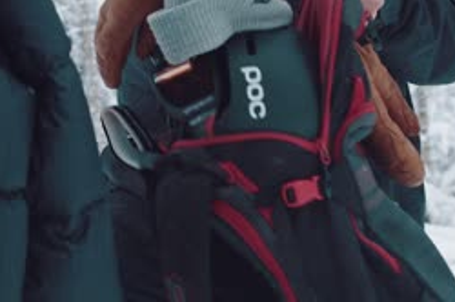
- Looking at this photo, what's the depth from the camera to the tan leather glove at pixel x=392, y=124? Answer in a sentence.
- That's 5.8 ft.
